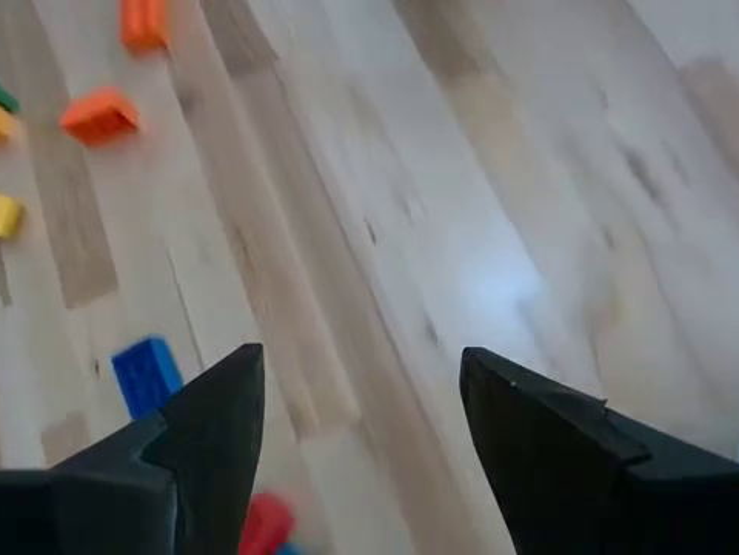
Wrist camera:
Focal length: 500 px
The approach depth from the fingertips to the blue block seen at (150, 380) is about 18.2 cm.
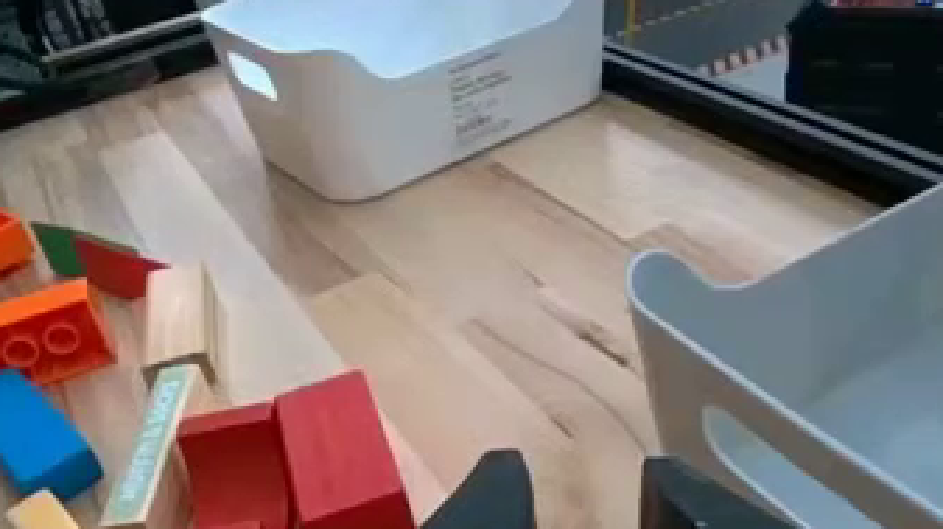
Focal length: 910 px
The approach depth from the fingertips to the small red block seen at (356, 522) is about 12.0 cm.
